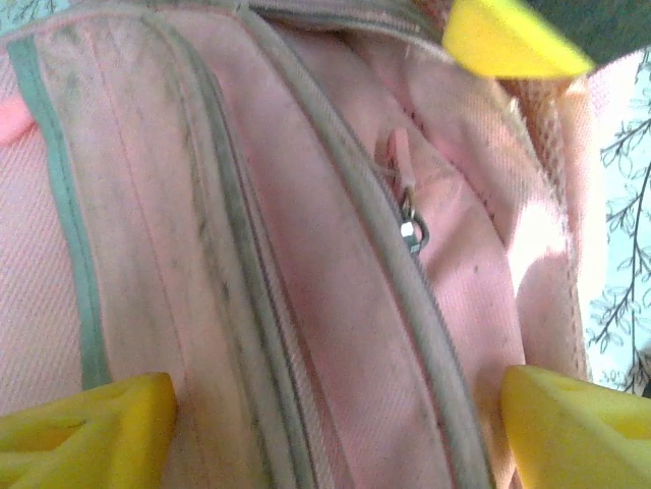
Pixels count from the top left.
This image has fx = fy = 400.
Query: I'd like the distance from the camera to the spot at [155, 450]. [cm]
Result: 8.5 centimetres
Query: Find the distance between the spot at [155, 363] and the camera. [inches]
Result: 3.6 inches
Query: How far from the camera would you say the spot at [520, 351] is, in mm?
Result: 93 millimetres
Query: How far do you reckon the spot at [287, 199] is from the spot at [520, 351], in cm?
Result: 7.0 centimetres
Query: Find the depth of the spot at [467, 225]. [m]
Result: 0.113 metres
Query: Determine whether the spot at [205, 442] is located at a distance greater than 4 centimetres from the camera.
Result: Yes
